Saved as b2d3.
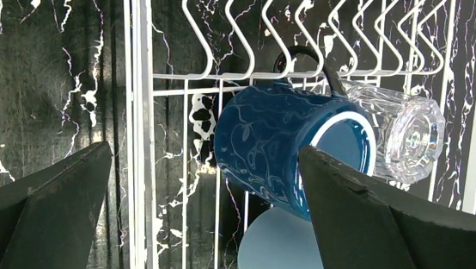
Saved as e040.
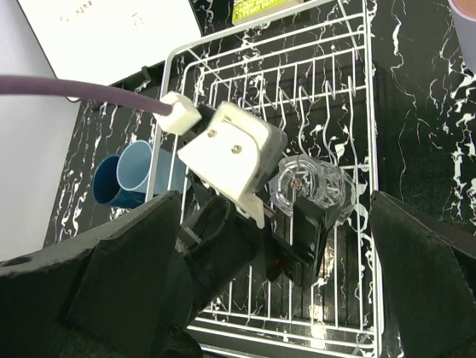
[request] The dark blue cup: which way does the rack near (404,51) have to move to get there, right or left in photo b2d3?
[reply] Left
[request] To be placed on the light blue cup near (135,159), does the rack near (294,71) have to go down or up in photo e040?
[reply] Down
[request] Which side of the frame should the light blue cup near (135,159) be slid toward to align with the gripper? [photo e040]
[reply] Right
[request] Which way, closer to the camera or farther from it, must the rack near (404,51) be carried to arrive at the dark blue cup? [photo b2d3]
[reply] Closer
